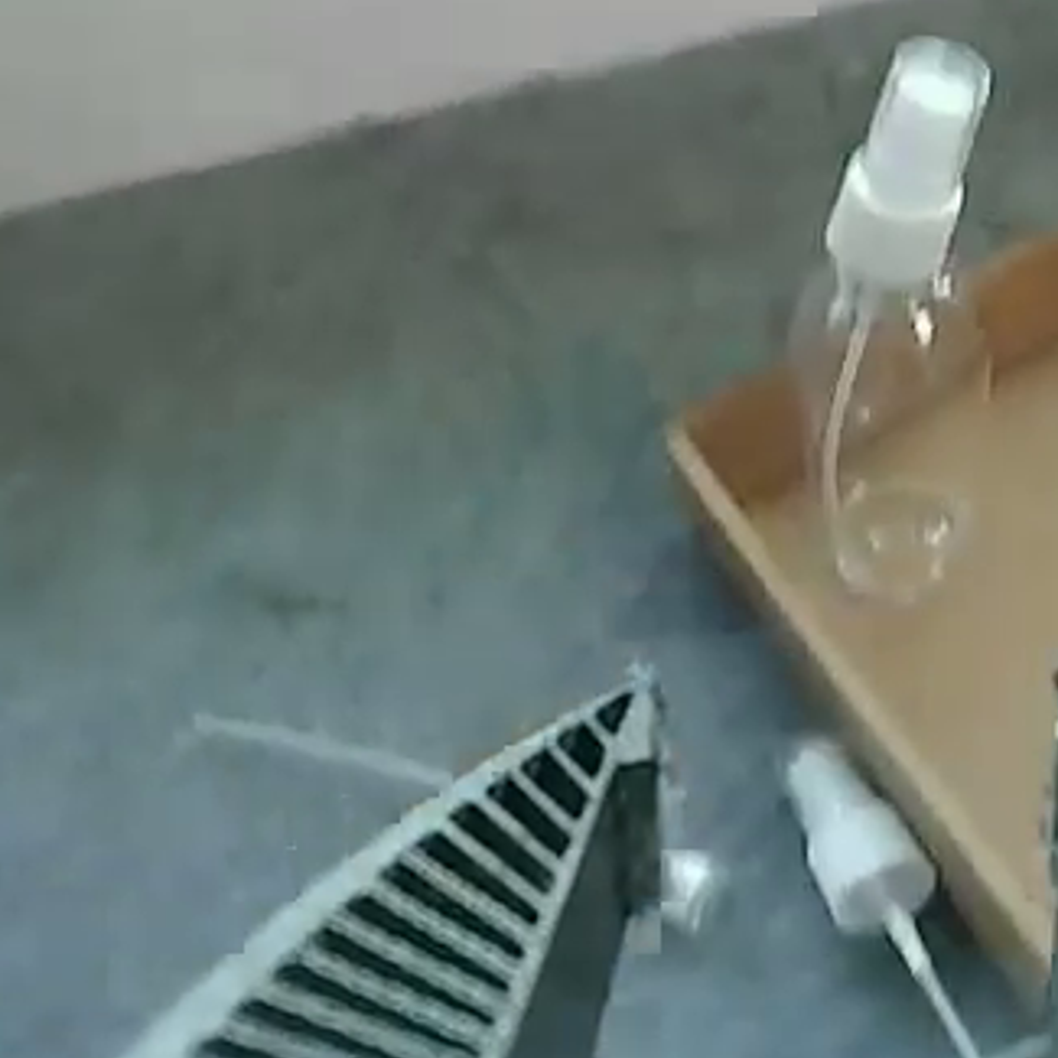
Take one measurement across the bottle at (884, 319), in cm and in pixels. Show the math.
Real size ≈ 3.8 cm
Endpoints: (796, 319), (978, 321)
Apparent size = √((978 − 796)² + (321 − 319)²) = 182 px
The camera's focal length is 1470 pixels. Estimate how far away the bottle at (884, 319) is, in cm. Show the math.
Distance = focal length × real size / apparent size = 1470 × 3.8 / 182 = 30.7 cm
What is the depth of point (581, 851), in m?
0.108
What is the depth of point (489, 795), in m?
0.113
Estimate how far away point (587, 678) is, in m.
0.355
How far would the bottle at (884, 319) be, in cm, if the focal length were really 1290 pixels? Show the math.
Distance = focal length × real size / apparent size = 1290 × 3.8 / 182 = 26.9 cm
